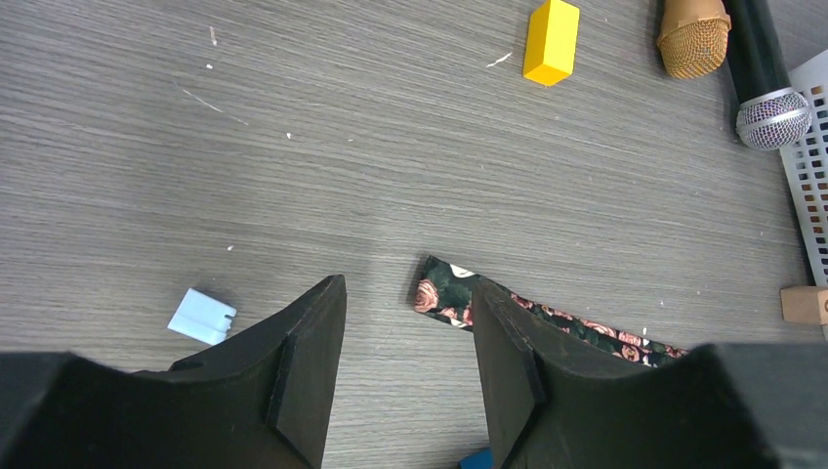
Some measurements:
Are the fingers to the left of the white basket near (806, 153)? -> Yes.
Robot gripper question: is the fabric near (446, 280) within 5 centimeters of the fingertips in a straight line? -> No.
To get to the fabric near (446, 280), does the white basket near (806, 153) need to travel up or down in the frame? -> Down.
